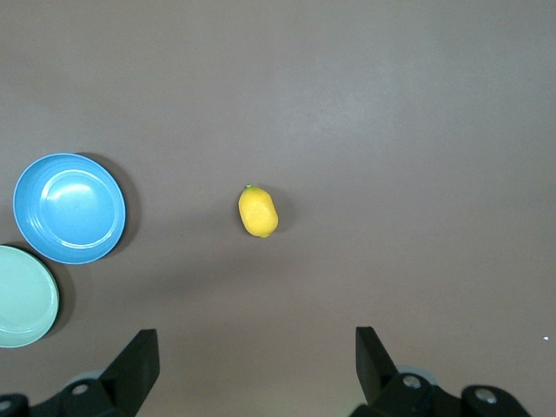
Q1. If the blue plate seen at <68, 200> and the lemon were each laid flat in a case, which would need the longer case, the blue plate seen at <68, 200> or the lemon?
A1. the blue plate

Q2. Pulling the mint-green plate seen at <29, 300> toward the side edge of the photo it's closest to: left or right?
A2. left

